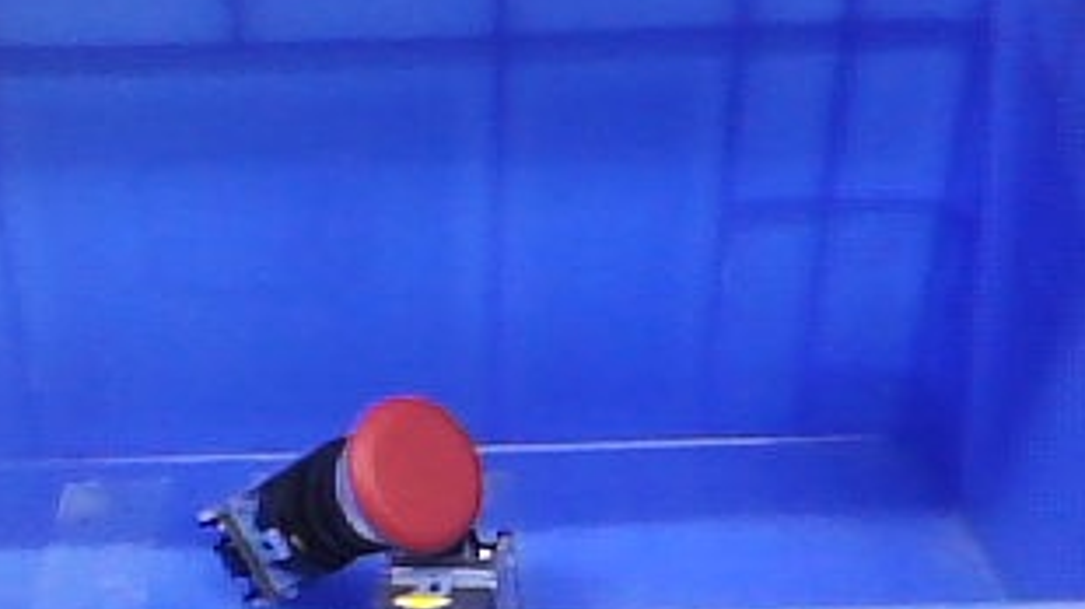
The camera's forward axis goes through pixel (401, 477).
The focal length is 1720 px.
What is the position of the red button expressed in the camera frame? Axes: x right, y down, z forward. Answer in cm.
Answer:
(0.1, -0.5, 40.6)
